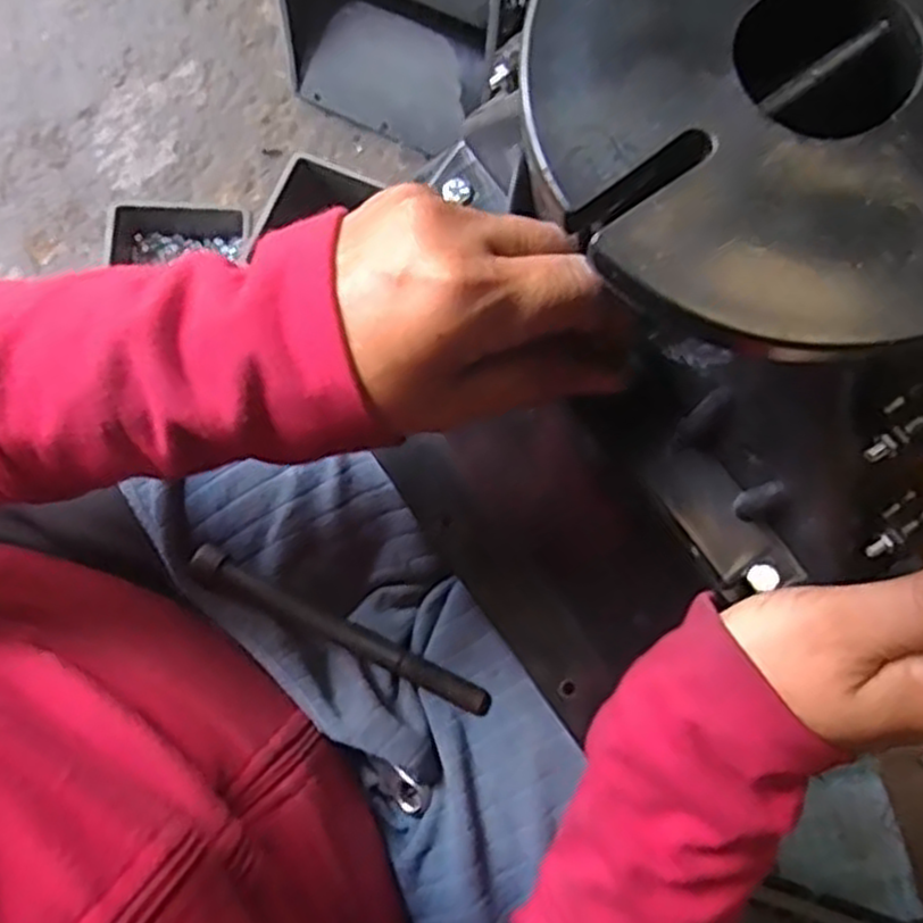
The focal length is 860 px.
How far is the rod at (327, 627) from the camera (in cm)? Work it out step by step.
Endpoints: (191, 558), (486, 713)
Real size ≈ 14.8 cm
Apparent size = √((486 - 191)² + (713 - 558)²) = 333 px
Depth = focal length × real size / apparent size = 860 × 14.8 / 333 = 38.2 cm
